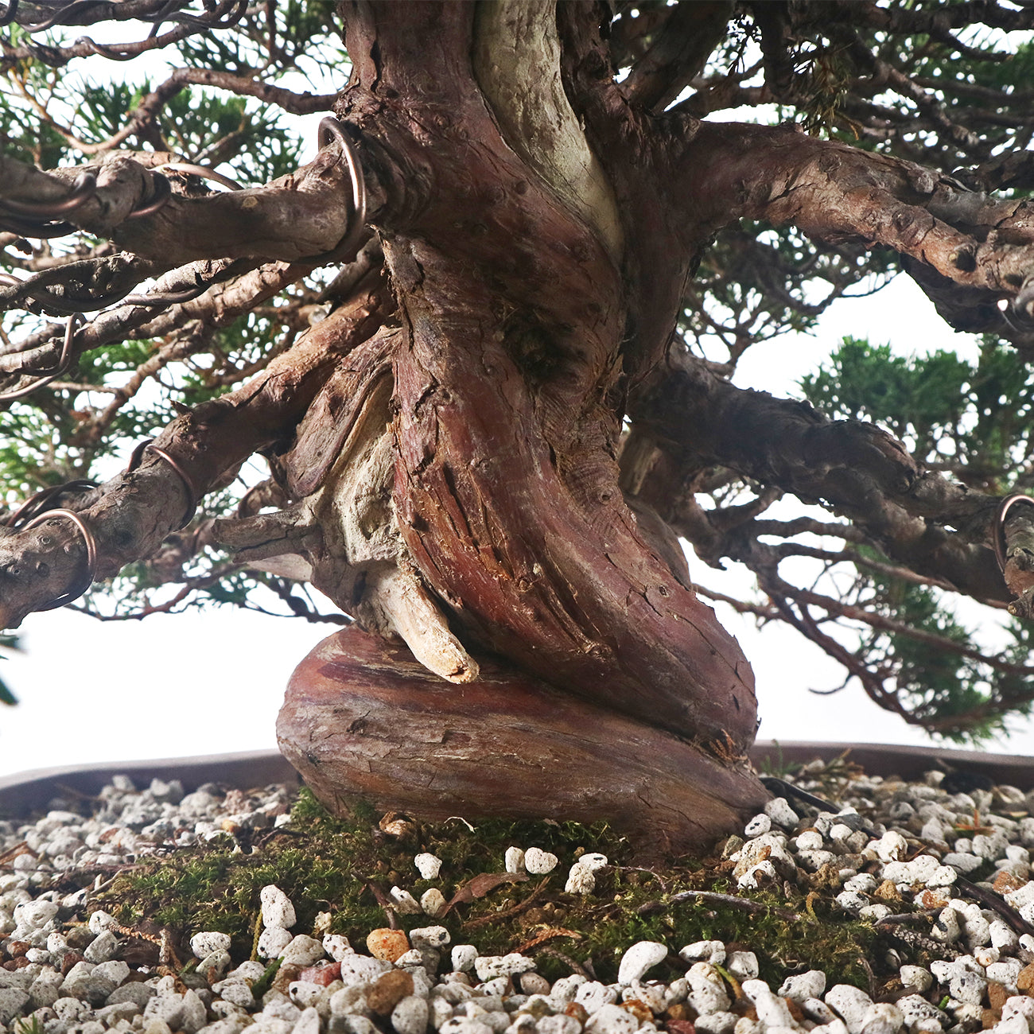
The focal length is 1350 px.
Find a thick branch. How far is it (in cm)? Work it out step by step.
Position in the image: (826, 468)
Edges: (648, 385), (1005, 586)
Apparent span = √((1005 − 648)² + (586 − 385)²) = 410 px
True span ≈ 10.9 cm
Depth = focal length × true span ÷ apparent span = 1350 × 10.9 ÷ 410 = 35.9 cm
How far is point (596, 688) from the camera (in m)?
0.32
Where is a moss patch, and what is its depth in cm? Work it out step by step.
Position in the image: (503, 908)
Edges: (118, 877), (875, 933)
Apparent span = √((875 − 118)² + (933 − 877)²) = 759 px
True span ≈ 16.3 cm
Depth = focal length × true span ÷ apparent span = 1350 × 16.3 ÷ 759 = 29.0 cm
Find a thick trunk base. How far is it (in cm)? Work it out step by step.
Position in the image: (496, 748)
Edges: (285, 703), (757, 806)
Apparent span = √((757 − 285)² + (806 − 703)²) = 483 px
True span ≈ 11.3 cm
Depth = focal length × true span ÷ apparent span = 1350 × 11.3 ÷ 483 = 31.6 cm
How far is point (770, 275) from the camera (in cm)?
40.2
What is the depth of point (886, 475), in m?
0.35
